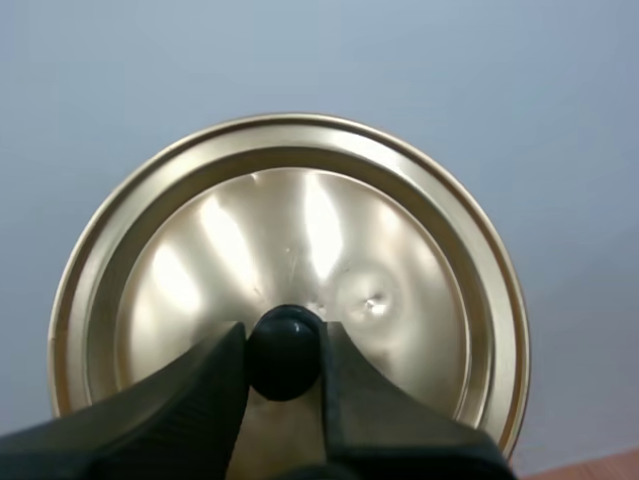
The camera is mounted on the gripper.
The camera is separated from point (590, 310) by 0.393 metres.
Point (278, 76) has a depth from the camera of 0.256 metres.
In camera coordinates, point (555, 397) has a depth of 0.437 metres.
In camera coordinates, point (508, 56) has a depth of 0.275 metres.
From the lens, point (378, 68) is about 0.264 metres away.
Measured from the camera, point (497, 41) is 0.269 metres away.
Relative to the camera, point (426, 102) sits at a depth of 0.279 metres.
In the real scene, point (555, 397) and point (508, 56) are separated by 0.374 metres, point to point.
